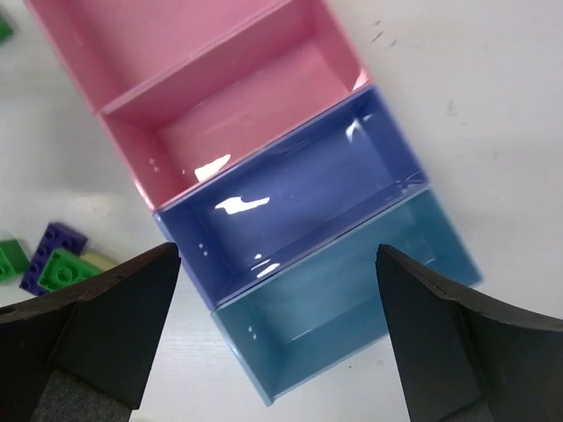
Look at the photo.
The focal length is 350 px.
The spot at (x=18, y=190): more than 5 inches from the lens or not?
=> yes
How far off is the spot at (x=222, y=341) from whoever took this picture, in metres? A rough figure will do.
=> 0.30 metres
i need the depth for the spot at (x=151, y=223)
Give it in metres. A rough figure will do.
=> 0.30 metres
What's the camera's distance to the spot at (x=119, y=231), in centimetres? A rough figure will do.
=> 30 centimetres
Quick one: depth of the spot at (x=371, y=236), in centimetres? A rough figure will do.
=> 29 centimetres
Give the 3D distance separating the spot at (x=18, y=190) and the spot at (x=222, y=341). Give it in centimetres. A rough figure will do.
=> 22 centimetres
